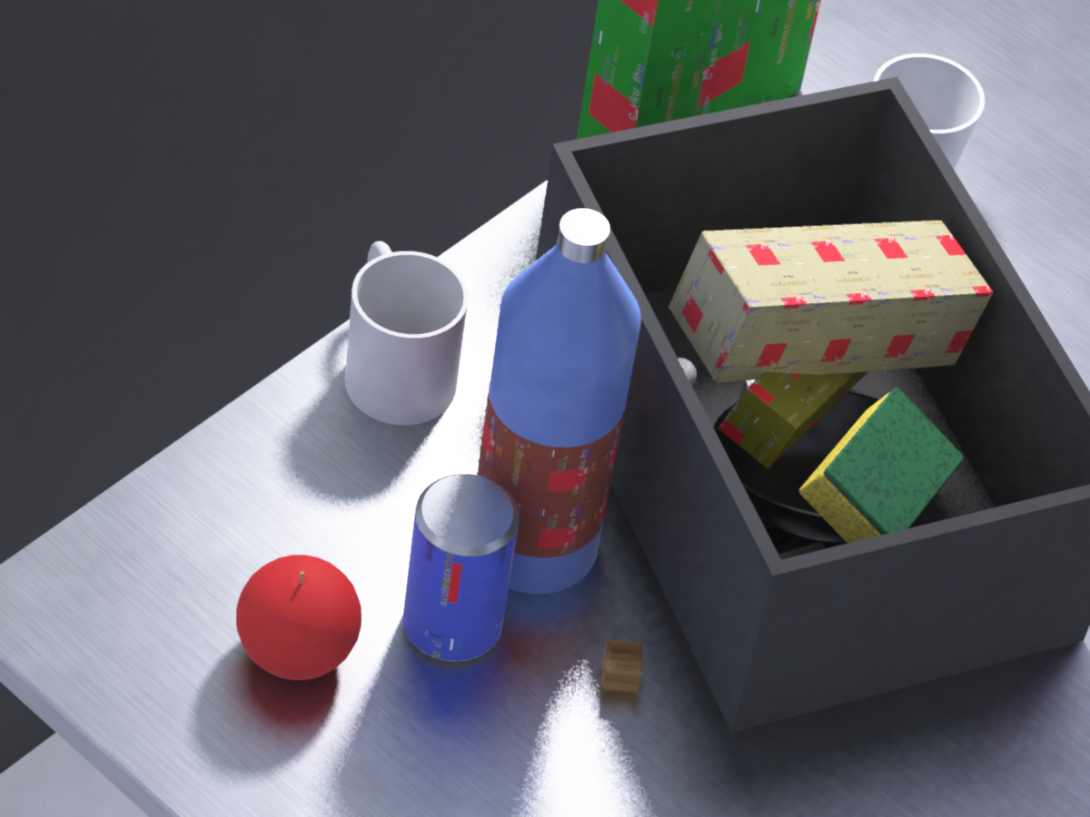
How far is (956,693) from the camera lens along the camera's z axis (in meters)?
2.08

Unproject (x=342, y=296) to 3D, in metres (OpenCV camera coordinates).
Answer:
(-0.193, -0.107, 3.004)

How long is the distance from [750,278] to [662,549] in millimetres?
198

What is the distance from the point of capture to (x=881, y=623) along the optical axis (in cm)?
200.7

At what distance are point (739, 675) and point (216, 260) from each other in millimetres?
930

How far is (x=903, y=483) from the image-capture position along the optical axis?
2001 millimetres

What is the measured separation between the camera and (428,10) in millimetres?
2804

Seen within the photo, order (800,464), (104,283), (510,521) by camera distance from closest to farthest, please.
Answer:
1. (510,521)
2. (800,464)
3. (104,283)

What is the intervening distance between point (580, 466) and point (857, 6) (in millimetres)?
659

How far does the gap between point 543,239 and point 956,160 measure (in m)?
0.34

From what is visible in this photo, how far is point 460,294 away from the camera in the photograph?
7.073ft

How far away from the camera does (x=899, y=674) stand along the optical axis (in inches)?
81.37

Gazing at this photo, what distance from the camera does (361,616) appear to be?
2018 mm

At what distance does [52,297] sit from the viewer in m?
2.61

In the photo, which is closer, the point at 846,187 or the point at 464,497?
the point at 464,497

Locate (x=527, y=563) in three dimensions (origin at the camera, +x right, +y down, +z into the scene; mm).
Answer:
(-12, 102, 2076)

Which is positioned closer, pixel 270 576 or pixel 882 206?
pixel 270 576
